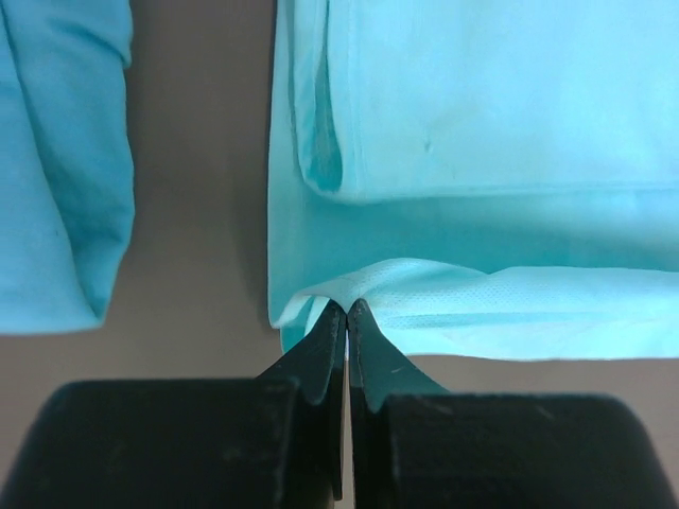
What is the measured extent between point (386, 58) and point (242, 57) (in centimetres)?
6.0

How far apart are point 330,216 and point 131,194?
0.282ft

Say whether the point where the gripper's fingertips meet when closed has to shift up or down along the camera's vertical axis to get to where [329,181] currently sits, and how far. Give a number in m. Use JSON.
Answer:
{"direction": "up", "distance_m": 0.052}

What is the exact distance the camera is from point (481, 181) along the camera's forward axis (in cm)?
20.3

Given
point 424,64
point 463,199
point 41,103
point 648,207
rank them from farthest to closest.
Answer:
point 648,207, point 463,199, point 424,64, point 41,103

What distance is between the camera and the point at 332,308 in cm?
13.4

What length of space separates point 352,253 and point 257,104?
0.080m

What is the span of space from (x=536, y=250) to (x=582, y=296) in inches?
1.40

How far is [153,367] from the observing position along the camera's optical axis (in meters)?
0.207

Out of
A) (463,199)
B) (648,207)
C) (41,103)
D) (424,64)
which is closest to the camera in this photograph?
(41,103)

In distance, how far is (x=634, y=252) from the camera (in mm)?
237

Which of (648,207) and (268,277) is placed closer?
(268,277)

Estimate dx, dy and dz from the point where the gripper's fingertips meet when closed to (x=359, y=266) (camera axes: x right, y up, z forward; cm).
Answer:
(0.6, 1.4, 5.4)

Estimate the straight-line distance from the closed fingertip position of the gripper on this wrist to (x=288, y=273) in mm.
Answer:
57

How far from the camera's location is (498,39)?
183mm

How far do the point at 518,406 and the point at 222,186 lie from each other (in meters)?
0.169

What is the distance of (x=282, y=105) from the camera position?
175mm

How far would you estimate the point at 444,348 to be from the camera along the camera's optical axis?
21.6 cm

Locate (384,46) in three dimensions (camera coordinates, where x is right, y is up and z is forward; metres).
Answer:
(0.017, 0.089, 0.174)

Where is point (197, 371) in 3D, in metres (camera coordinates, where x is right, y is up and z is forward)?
(-0.076, -0.060, 0.214)

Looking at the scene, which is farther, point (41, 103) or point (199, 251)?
point (199, 251)

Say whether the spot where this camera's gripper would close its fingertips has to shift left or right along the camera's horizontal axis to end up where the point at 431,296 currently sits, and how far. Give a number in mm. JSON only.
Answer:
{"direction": "right", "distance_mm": 34}

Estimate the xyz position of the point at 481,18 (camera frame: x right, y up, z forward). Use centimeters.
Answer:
(5.9, 10.3, 17.8)

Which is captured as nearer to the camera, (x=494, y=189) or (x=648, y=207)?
(x=494, y=189)

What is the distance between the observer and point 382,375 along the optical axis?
0.080 m

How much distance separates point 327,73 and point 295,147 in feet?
0.110

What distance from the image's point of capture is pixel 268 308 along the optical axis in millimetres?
207
